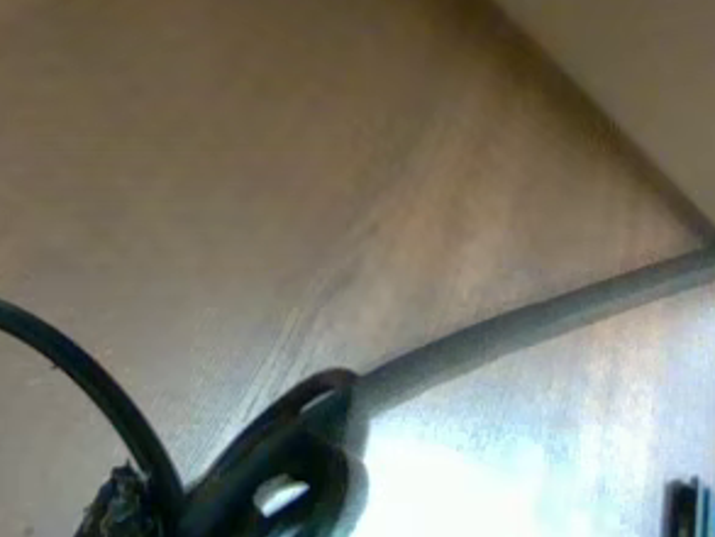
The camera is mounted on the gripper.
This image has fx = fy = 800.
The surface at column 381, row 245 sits 56.5 cm from the camera.
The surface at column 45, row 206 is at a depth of 40.1 cm.
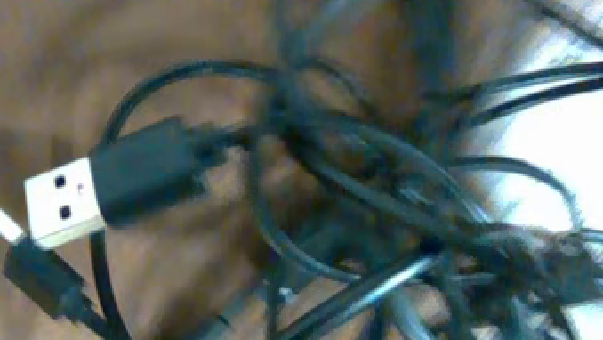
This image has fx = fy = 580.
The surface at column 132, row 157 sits 11.1 cm from the camera.
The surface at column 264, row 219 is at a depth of 14.2 cm.
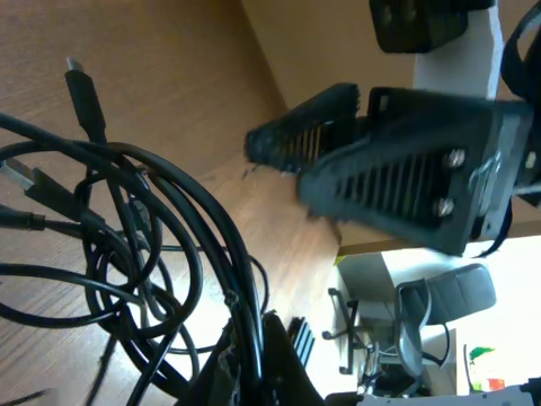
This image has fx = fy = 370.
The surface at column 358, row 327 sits 301.9 cm from the camera.
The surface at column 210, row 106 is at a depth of 61.3 cm.
